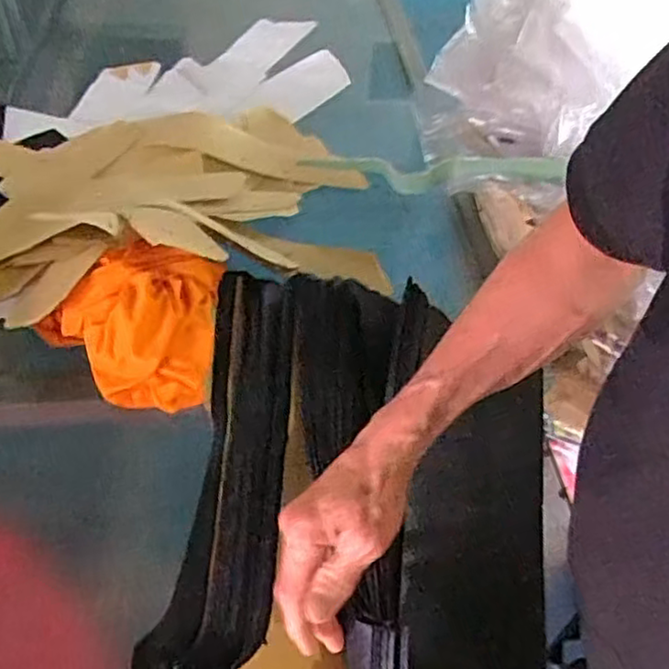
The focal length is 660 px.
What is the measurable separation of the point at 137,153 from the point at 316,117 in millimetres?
278

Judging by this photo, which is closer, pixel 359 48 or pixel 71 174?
pixel 71 174

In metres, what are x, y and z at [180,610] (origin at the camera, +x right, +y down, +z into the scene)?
(-0.116, 0.207, 0.494)

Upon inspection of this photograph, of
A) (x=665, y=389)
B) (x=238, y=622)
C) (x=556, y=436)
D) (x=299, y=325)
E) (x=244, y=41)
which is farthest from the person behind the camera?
(x=244, y=41)

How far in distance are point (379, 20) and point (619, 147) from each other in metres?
0.90

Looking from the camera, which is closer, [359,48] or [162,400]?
[162,400]

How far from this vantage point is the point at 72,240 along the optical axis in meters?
0.66

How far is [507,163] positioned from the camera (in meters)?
0.66

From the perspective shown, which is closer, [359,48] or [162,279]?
[162,279]

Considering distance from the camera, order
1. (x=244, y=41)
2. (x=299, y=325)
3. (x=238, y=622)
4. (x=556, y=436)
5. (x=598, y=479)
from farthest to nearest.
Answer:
(x=244, y=41)
(x=556, y=436)
(x=299, y=325)
(x=238, y=622)
(x=598, y=479)

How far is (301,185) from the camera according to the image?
2.746 ft

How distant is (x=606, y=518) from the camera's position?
39.0 cm

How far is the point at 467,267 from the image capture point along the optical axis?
912 millimetres

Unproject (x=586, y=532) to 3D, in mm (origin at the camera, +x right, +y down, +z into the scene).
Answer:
(160, 126, 418)

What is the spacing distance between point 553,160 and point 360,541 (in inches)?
17.16

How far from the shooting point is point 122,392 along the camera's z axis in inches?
23.88

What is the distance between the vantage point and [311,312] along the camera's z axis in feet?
2.22

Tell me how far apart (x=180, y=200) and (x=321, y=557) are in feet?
1.60

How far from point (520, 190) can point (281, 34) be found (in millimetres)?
616

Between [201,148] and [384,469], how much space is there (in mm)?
561

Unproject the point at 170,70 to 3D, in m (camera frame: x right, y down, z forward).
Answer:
(-0.239, -0.387, 0.963)

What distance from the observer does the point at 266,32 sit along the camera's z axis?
42.03 inches

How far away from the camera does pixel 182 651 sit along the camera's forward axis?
45.7 centimetres
